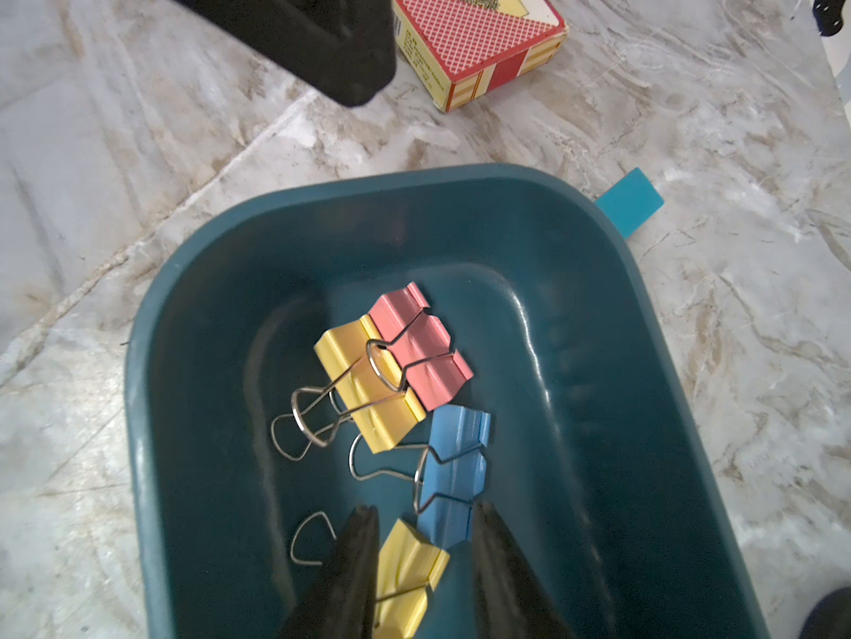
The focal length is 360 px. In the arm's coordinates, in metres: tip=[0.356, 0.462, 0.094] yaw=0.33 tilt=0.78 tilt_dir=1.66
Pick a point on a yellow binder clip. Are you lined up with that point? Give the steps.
Yellow binder clip: pixel (408, 565)
Where the gripper would land if lowered vertically: (394, 485)
Offset right in the image ≈ 0.005 m
Offset up in the image ≈ -0.026 m
Image right, in the arm's axes = (cos(yaw), sin(yaw)) = (cos(0.33), sin(0.33)) = (0.946, 0.324)
Image up, in the arm's axes = (-sin(yaw), cos(yaw)) = (-0.324, 0.946)
Move = offset right × image right + offset up × image up = 0.005 × (0.946, 0.324) + (-0.026) × (-0.324, 0.946) = (0.013, -0.023) m
Goal = tip + move = (0.356, 0.462) + (0.013, -0.023) = (0.369, 0.439) m
Length of the move = √(0.013² + (-0.023)²) = 0.026 m
Lined up (within 0.02 m)? 0.026 ≥ 0.02, so no
